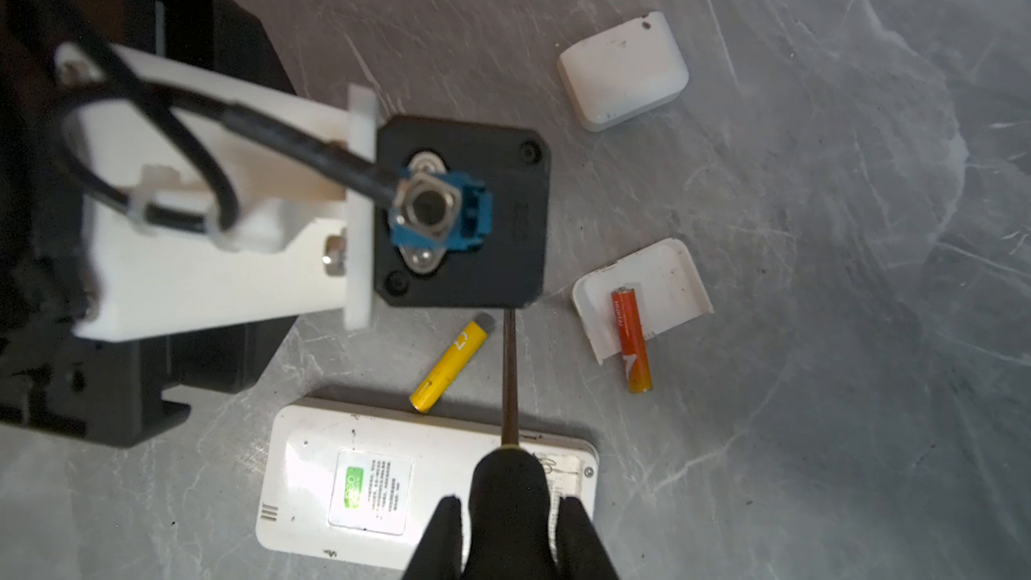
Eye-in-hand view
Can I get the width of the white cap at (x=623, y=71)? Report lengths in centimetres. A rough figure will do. 5 centimetres.
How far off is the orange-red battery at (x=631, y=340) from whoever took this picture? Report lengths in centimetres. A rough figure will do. 19 centimetres.
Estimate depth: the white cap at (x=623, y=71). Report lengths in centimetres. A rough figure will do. 20 centimetres.
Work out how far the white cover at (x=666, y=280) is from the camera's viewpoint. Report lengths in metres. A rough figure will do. 0.20 metres.
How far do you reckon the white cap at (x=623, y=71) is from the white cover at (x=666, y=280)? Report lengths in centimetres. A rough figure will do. 9 centimetres.
